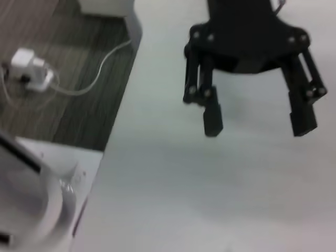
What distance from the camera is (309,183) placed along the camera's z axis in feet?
0.961

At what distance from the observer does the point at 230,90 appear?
346 mm

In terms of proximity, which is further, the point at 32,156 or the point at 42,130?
the point at 42,130

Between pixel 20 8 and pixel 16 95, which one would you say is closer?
pixel 16 95

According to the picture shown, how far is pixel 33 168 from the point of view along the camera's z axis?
678 millimetres

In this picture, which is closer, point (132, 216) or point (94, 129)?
point (132, 216)

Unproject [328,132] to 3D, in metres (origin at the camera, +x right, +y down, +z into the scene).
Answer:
(0.154, 0.005, 0.315)

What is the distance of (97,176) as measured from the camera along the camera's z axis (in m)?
0.309

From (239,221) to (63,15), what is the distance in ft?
4.606

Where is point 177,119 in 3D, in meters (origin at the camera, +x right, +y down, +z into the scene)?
(0.006, -0.007, 0.332)

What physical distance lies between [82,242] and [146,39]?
0.783 feet

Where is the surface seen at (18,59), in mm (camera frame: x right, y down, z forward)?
(-591, -262, 1240)

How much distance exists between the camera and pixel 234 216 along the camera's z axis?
11.17 inches

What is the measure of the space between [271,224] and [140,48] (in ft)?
0.791

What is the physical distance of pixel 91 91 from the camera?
1.237m

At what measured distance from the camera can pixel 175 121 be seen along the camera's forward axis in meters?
0.332

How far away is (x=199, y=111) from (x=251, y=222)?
0.122 m

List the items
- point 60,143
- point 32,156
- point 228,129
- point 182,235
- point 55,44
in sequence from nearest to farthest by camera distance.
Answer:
point 182,235 → point 228,129 → point 32,156 → point 60,143 → point 55,44

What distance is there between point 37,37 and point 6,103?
338 millimetres

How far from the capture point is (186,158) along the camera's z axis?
31.1cm

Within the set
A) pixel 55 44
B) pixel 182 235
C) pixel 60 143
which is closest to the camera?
pixel 182 235

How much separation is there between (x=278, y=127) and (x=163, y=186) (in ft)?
0.422

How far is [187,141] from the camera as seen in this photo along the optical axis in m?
0.320
